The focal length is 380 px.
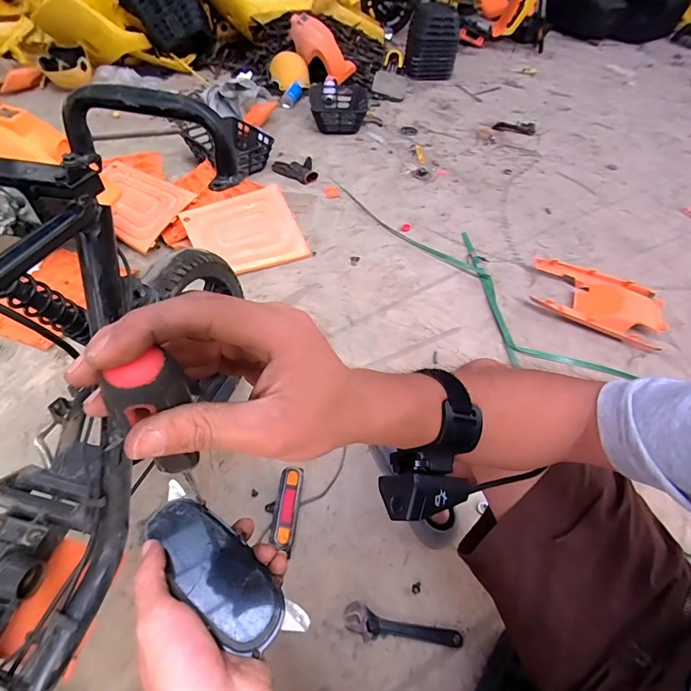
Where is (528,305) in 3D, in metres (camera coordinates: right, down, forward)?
(0.543, -0.119, 1.142)

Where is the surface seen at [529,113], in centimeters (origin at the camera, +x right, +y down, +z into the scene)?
(104.4, -131.2, 217.5)

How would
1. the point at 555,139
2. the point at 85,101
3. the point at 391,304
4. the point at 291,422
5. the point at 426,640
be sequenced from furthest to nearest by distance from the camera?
the point at 555,139
the point at 391,304
the point at 426,640
the point at 85,101
the point at 291,422

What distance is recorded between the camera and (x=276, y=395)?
0.181 meters

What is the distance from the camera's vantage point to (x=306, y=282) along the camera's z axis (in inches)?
45.84

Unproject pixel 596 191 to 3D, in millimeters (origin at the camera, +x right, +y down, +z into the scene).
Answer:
(1073, -660, 1643)

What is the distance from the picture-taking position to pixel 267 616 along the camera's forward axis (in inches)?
10.23

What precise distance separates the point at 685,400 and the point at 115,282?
18.36 inches

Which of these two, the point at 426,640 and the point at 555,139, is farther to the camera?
the point at 555,139

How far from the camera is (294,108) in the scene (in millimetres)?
2019

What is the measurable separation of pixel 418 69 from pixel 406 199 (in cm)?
149.5

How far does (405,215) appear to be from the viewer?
1422 millimetres

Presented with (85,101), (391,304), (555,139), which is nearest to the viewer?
(85,101)

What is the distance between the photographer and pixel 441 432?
25.6cm

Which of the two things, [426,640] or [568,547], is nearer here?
[568,547]

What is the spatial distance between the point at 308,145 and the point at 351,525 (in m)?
1.576

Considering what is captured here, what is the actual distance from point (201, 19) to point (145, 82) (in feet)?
1.463

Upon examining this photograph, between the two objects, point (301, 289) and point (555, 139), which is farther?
point (555, 139)

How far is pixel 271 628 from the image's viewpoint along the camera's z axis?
0.845ft

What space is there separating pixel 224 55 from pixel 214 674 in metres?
2.752

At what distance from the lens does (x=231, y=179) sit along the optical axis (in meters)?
0.333

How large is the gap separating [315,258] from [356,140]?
2.890ft

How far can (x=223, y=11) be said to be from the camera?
7.152 ft
